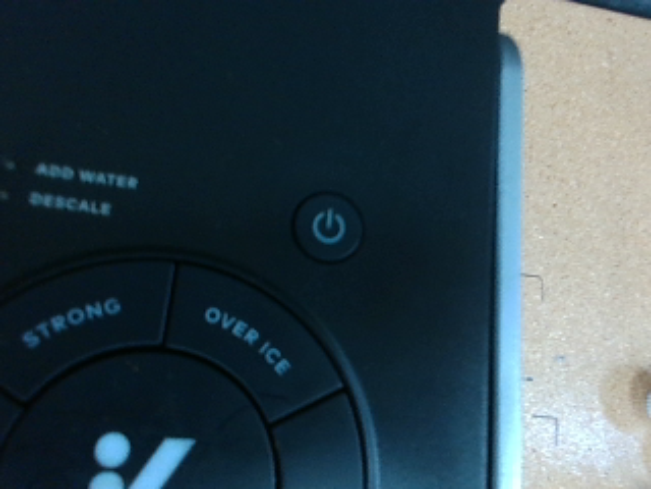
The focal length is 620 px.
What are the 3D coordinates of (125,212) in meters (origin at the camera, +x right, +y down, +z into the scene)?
(-0.033, -0.005, 0.097)

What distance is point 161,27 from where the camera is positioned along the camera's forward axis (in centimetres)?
10.5

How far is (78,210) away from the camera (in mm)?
96

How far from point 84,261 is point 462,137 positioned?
0.068 metres

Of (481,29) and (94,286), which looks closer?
(94,286)

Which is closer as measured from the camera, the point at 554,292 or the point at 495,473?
the point at 495,473

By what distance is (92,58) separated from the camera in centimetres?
10.1

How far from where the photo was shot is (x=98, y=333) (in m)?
0.091

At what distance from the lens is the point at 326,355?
0.325ft

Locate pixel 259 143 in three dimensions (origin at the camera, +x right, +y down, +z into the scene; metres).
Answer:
(-0.013, -0.017, 0.105)

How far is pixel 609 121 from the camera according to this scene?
49.6 cm

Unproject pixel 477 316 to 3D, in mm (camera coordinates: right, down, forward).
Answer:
(24, 13, 107)

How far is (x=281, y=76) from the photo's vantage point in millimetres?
109

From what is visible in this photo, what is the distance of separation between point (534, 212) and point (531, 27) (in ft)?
0.497

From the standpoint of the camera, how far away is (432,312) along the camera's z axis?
4.15 inches

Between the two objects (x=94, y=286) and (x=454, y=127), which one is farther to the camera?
(x=454, y=127)

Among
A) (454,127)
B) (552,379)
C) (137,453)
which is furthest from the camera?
(552,379)

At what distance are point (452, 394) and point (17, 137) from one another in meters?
0.080

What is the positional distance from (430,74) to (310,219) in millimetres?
37

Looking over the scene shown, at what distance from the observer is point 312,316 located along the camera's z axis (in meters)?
0.100

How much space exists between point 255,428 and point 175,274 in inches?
1.04

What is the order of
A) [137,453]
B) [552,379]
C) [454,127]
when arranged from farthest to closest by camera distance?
1. [552,379]
2. [454,127]
3. [137,453]
